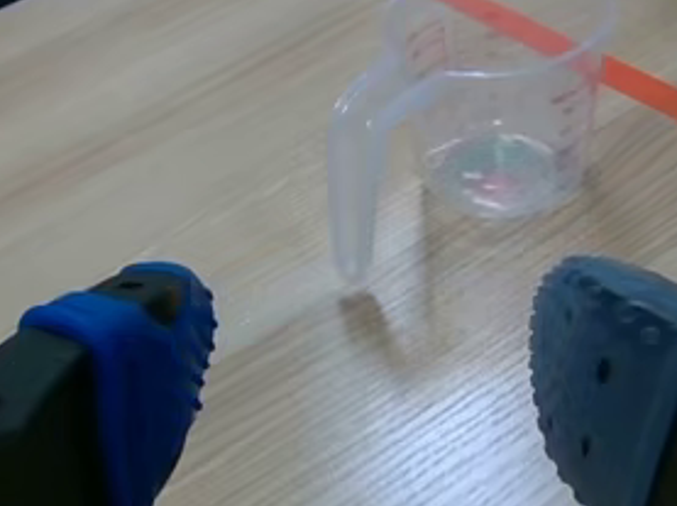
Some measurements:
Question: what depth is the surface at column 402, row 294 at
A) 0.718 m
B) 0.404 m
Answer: B

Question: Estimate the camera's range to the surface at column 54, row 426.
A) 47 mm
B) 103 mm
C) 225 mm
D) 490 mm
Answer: B

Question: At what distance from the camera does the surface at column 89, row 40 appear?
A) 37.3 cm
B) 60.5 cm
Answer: B

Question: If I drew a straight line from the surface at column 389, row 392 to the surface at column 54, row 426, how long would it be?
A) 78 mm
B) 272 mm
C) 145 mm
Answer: B

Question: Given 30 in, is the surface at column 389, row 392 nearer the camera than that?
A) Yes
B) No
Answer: A

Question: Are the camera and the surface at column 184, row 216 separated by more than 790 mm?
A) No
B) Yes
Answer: A

